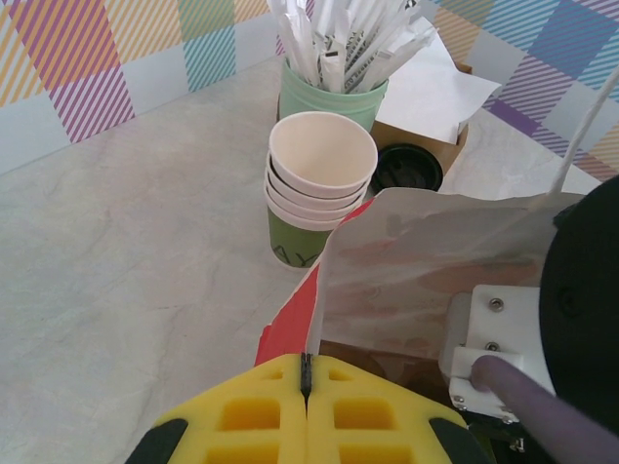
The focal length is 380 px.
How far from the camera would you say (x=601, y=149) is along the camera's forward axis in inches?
24.97

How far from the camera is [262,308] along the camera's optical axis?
1.273ft

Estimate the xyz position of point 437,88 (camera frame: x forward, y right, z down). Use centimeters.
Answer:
(58.9, 19.7, -22.1)

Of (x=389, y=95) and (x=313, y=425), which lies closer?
(x=313, y=425)

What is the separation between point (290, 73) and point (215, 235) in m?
0.19

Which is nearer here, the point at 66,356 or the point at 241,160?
the point at 66,356

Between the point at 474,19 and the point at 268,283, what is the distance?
59.2cm

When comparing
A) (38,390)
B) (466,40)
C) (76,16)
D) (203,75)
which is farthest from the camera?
(466,40)

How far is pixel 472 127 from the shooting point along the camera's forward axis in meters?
0.62

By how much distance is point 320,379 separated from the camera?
7.7 centimetres

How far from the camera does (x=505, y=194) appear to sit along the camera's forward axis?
540mm

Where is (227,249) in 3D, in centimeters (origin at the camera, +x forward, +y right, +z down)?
(42.1, -9.0, 1.9)

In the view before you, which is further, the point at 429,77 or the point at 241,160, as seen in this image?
the point at 429,77

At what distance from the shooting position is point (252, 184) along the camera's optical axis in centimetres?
47.8

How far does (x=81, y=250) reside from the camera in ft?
1.29

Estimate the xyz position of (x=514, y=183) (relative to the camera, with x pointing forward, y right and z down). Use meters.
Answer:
(0.555, 0.296, -0.070)

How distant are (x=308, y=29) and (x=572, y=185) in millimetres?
487

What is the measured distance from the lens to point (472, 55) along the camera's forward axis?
0.69 m

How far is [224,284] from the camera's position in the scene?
1.301ft

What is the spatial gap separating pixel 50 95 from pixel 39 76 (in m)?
0.02

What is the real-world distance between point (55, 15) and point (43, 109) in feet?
0.33

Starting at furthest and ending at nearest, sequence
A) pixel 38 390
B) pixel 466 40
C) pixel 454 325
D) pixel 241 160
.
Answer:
pixel 466 40 → pixel 241 160 → pixel 38 390 → pixel 454 325

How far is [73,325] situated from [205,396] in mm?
348
